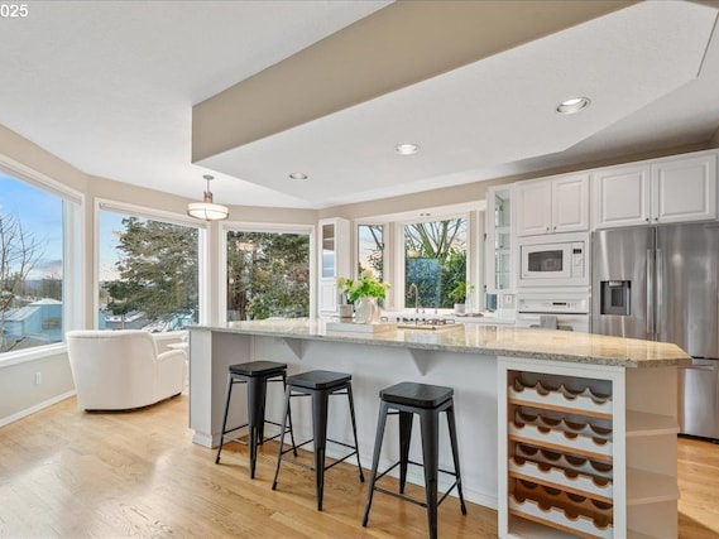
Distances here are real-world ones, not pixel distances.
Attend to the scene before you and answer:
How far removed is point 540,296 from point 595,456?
2414mm

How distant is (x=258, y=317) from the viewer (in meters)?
6.52

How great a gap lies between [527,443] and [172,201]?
220 inches

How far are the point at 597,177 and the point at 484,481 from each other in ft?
9.54

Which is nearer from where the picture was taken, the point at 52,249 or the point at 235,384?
the point at 235,384

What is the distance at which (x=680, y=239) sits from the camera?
10.3 ft

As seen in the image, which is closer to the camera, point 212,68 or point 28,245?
point 212,68

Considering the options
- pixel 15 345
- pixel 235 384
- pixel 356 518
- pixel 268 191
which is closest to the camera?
pixel 356 518

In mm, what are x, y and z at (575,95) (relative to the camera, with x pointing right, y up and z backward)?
(1055, 851, -1900)

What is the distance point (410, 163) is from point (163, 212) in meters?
4.18

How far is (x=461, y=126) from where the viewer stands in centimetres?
226

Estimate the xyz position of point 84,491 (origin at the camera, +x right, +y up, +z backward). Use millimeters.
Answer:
(-1631, -1319, -2423)

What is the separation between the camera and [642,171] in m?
3.38

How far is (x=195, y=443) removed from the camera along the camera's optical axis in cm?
317

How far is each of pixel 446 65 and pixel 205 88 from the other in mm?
1755

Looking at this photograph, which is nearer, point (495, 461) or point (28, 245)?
point (495, 461)

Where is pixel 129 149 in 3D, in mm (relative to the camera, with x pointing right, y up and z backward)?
(-2251, 1180, -3990)

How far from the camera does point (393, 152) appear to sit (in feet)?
8.77

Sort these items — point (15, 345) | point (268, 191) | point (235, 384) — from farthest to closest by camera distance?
point (268, 191) > point (15, 345) > point (235, 384)

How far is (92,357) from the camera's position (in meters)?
3.92

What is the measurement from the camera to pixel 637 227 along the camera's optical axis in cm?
337

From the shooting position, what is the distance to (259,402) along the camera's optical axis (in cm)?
276

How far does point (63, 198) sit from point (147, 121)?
2036mm
